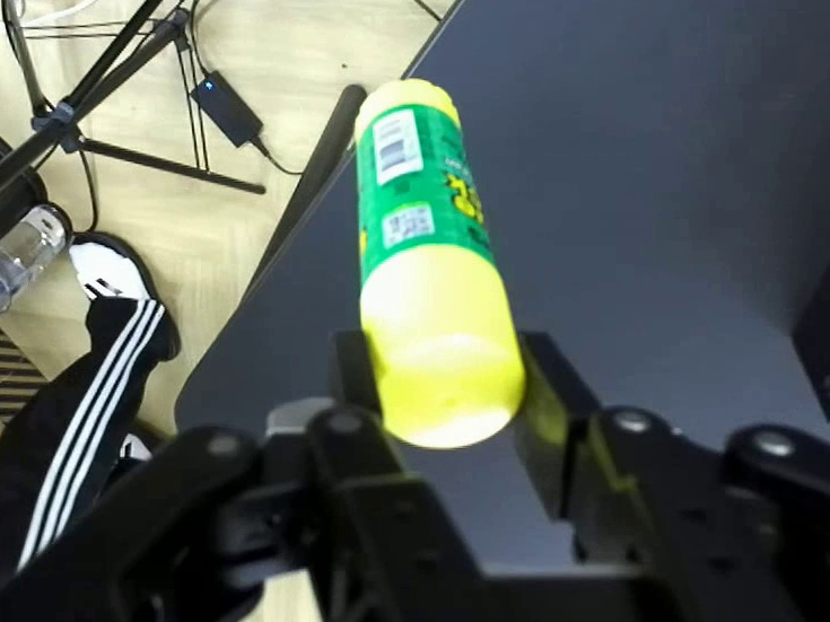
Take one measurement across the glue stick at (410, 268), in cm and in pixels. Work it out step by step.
Actual size ~ 2.7 cm
Edges: (361, 279), (490, 251)
Size in the image = sqrt((490 - 361)**2 + (279 - 251)**2) = 132 px
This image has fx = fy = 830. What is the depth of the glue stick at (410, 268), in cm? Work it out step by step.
Depth = focal length * actual size / size in the image = 830 * 2.7 / 132 = 17.0 cm
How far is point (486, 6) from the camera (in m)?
0.436
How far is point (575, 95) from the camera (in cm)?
45.2
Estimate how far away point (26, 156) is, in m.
0.848
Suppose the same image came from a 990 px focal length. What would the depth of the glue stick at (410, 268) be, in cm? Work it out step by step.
Depth = focal length * actual size / size in the image = 990 * 2.7 / 132 = 20.2 cm
